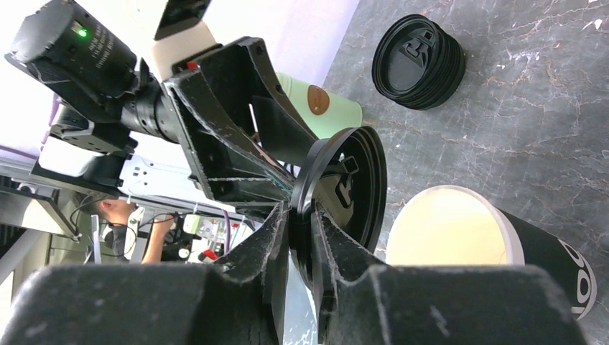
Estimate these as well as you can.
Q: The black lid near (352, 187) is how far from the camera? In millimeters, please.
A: Somewhere near 188 millimeters.
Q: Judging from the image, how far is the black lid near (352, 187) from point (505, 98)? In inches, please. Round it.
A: I'd say 8 inches.
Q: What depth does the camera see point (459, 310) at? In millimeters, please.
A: Depth: 31 millimeters.
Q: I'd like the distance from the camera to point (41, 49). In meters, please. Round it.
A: Roughly 0.20 meters from the viewpoint.
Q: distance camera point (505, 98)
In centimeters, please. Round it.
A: Roughly 29 centimeters from the viewpoint.
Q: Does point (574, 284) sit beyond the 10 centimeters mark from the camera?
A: yes
